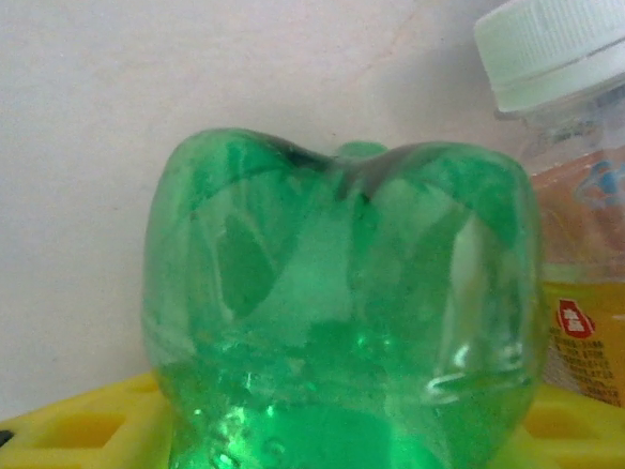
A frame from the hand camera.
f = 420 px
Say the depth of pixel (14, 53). 8.5 centimetres.
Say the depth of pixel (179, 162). 8.8 centimetres.
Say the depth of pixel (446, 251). 7.1 centimetres.
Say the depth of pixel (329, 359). 6.1 centimetres.
